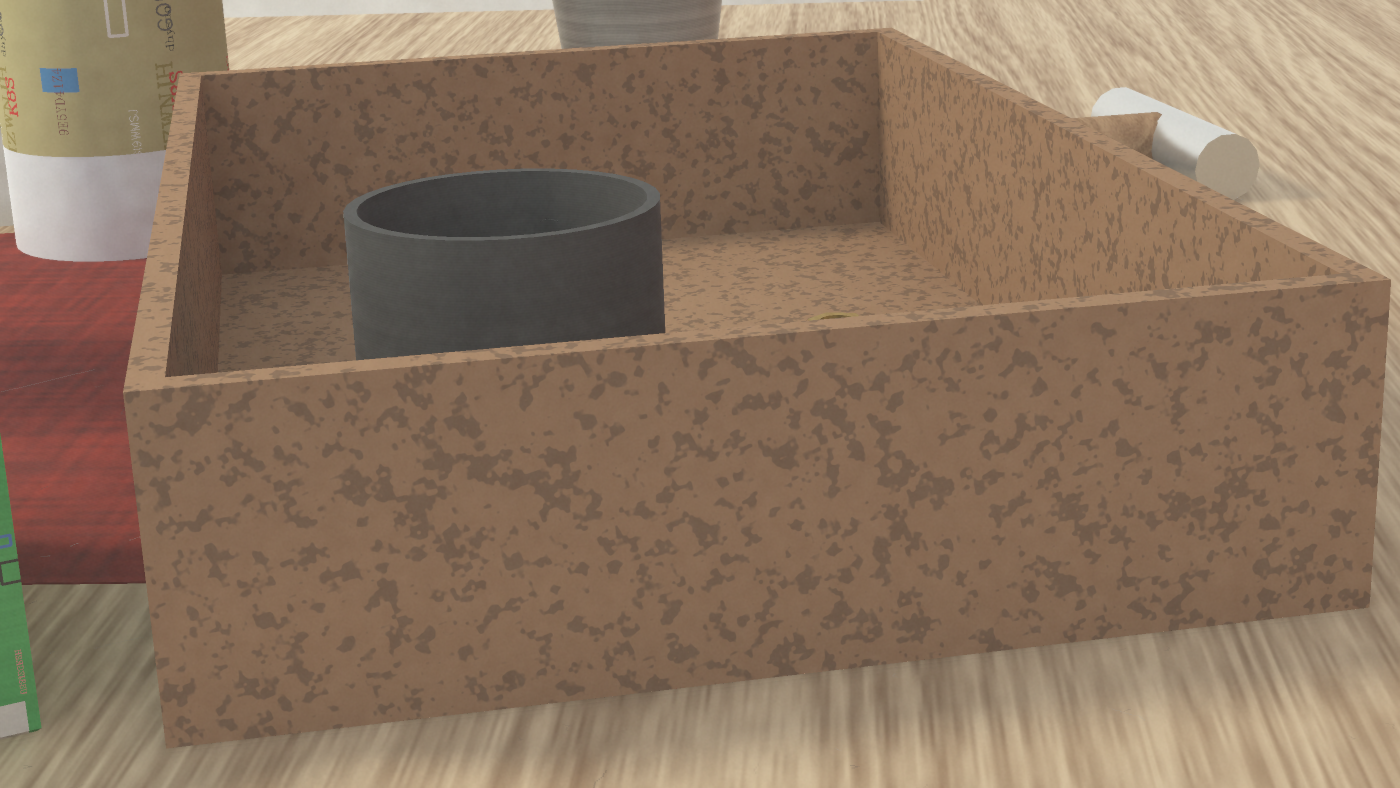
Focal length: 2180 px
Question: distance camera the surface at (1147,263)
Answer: roughly 57.1 cm

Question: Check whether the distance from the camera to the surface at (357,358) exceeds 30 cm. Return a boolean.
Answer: true

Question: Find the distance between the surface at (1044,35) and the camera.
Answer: roughly 126.4 cm

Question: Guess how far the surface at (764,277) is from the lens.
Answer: roughly 75.7 cm

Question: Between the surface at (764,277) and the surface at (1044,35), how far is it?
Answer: roughly 56.3 cm

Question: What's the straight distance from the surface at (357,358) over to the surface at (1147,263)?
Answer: roughly 20.9 cm

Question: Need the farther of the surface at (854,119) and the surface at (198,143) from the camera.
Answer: the surface at (854,119)

